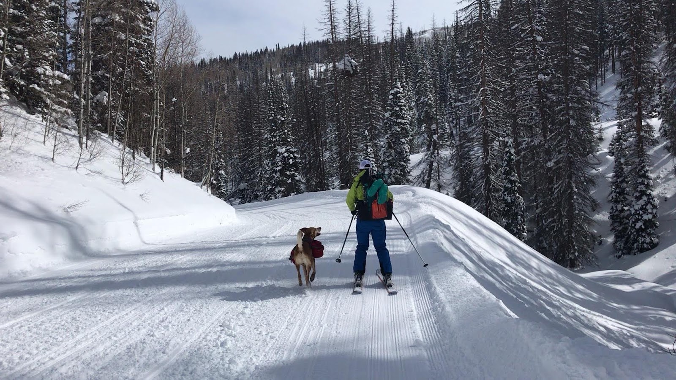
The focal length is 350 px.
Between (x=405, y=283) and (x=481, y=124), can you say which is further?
(x=481, y=124)

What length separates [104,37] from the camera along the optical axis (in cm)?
1709

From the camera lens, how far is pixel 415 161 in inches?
1823

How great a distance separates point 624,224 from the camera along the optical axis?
24281 millimetres

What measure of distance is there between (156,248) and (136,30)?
598 inches

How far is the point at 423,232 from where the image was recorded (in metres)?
9.96

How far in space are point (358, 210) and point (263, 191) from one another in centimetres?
3511

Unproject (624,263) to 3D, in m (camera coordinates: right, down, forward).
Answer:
(18.39, 4.70, 22.70)

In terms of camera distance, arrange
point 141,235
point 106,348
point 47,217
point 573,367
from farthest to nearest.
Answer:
point 141,235 → point 47,217 → point 106,348 → point 573,367

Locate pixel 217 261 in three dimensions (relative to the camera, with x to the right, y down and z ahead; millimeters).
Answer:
(-2613, 1542, 7664)

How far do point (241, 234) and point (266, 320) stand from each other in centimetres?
714

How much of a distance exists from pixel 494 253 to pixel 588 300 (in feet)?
10.1

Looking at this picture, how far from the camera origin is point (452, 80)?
52750 mm

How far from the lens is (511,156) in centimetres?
2403

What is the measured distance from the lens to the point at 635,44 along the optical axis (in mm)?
20641

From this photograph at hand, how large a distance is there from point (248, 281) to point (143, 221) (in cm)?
610

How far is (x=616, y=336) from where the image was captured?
693cm

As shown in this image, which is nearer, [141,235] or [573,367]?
[573,367]

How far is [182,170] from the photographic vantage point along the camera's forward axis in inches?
914

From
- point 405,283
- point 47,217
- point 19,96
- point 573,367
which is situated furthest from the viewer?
point 19,96

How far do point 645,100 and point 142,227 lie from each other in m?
27.5

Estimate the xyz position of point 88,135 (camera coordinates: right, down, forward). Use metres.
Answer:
(-10.23, -2.24, 14.48)
